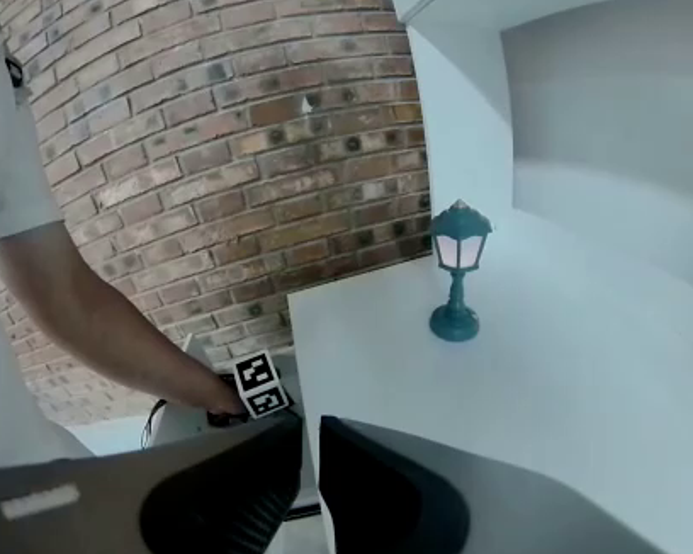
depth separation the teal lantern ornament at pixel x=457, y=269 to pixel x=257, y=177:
233 mm
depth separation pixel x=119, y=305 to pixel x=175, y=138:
214 mm
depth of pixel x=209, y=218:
554 mm
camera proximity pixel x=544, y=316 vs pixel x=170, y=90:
Pixel x=544, y=316
